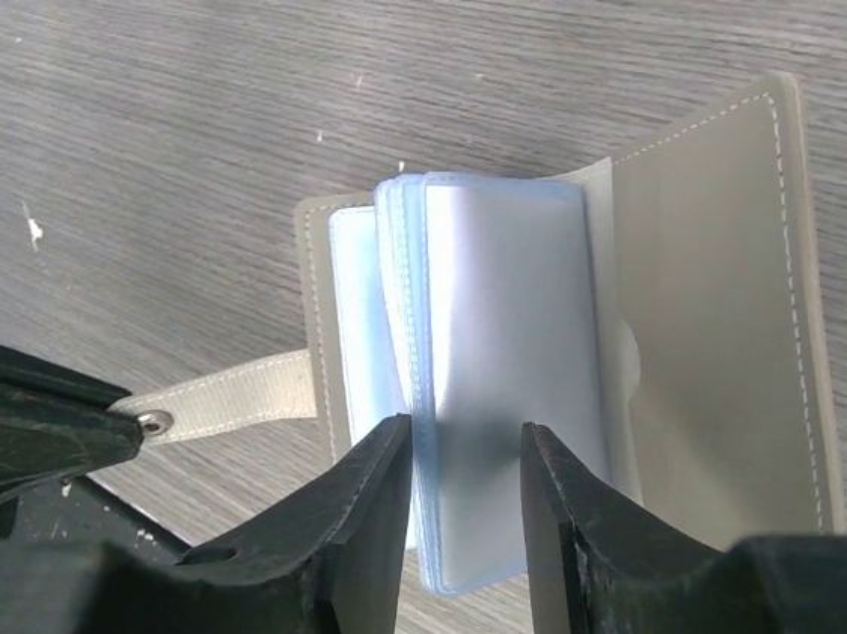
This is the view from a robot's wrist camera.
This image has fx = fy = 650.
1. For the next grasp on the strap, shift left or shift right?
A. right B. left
B. left
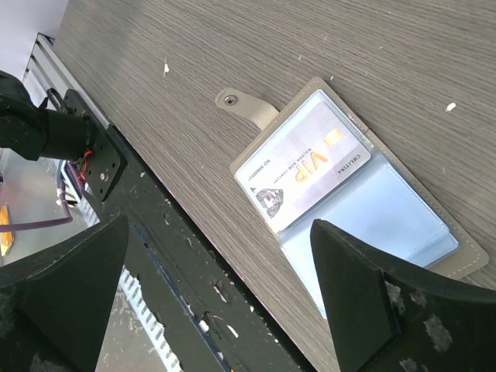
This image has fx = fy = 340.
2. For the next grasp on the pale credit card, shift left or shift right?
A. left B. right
B. right
